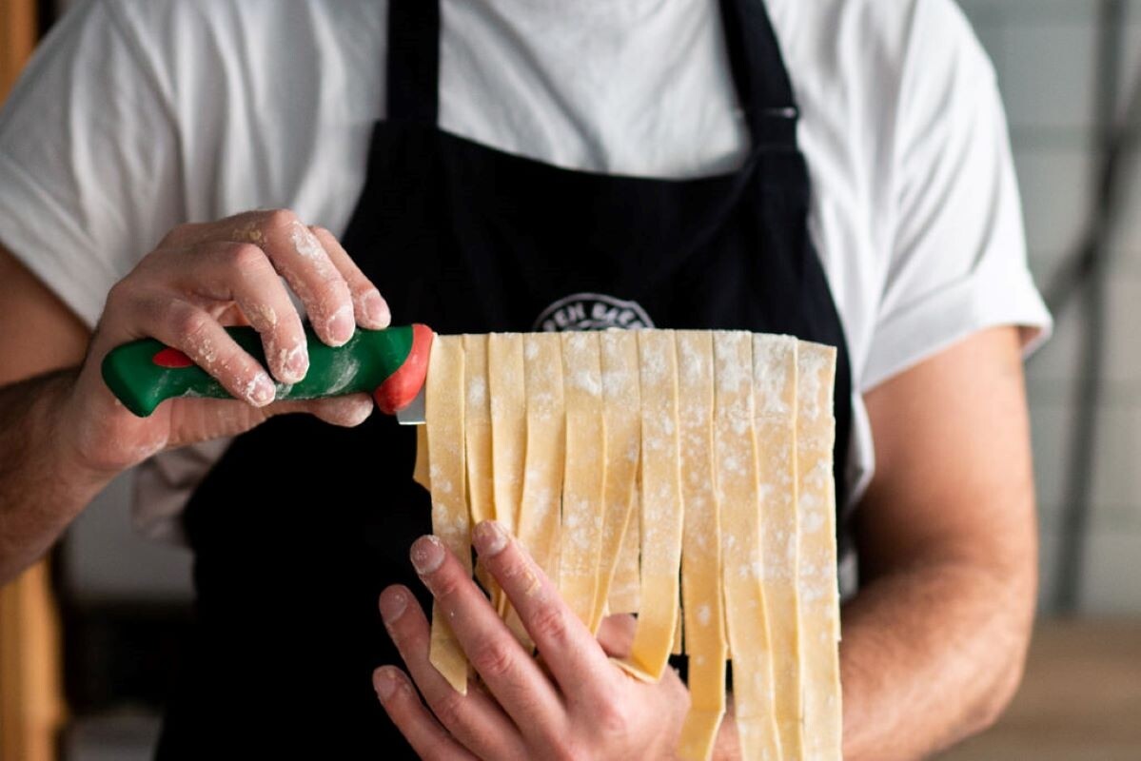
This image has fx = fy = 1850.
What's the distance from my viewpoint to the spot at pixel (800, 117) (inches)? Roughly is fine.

38

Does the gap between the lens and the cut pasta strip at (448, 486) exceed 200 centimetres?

no

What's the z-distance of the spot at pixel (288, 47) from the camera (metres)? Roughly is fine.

0.96

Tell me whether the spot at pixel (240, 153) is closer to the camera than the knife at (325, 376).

no

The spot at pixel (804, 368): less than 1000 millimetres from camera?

yes

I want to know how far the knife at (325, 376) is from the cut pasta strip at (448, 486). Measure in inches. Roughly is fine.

3

